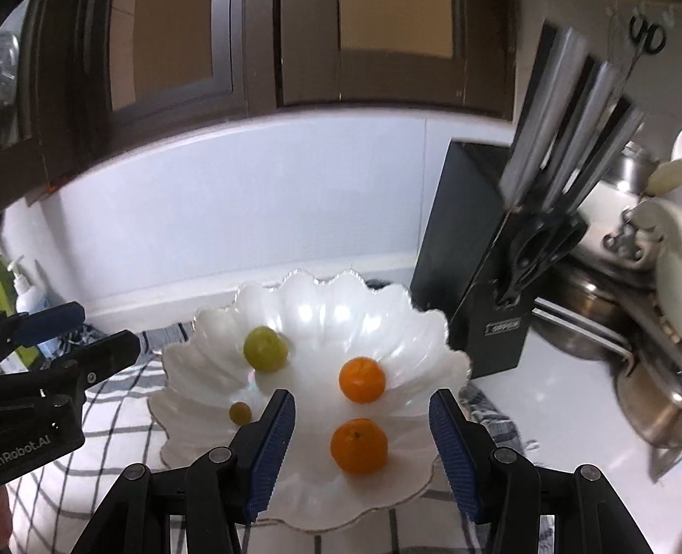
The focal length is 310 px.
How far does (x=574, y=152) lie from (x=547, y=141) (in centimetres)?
3.0

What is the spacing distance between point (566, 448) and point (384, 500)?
204 millimetres

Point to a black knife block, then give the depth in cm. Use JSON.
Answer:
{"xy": [482, 268], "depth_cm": 23.2}

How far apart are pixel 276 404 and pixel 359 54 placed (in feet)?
1.377

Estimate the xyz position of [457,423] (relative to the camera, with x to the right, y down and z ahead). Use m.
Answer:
(0.037, 0.046, 0.085)

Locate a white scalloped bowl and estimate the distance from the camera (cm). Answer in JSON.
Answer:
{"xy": [407, 313], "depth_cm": 31.8}

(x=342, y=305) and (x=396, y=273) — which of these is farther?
(x=396, y=273)

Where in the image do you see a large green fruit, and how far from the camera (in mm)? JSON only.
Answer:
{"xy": [265, 348], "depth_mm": 300}

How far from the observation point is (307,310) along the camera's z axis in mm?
358

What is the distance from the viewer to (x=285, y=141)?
328mm

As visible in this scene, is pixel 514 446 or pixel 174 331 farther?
pixel 174 331

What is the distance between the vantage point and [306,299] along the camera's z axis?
14.19 inches

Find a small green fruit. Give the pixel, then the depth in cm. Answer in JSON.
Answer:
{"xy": [240, 412], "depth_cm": 25.6}

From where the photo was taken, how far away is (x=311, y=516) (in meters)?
0.152

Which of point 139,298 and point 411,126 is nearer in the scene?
point 411,126

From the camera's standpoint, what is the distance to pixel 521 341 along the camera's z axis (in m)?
0.286

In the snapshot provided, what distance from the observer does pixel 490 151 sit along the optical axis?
0.235 metres

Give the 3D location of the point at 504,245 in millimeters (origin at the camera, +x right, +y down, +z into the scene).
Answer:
(121, -26, 207)

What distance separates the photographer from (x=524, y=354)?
32.2cm

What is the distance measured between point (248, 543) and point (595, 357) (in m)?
0.444

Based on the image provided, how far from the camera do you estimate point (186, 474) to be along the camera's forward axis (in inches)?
2.40
